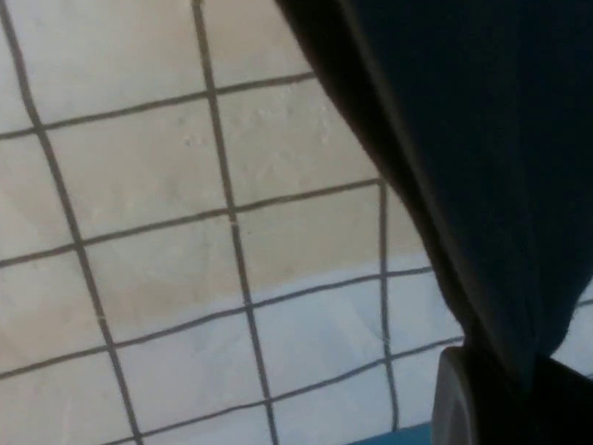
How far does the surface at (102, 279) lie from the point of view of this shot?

around 21.2 cm

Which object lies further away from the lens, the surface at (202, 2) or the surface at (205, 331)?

the surface at (205, 331)

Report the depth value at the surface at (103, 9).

around 18.1 cm

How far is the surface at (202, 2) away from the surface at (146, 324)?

around 10.7 cm

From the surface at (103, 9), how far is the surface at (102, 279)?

around 8.4 cm

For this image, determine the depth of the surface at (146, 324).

around 22.2 cm

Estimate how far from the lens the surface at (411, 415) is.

around 26.6 cm

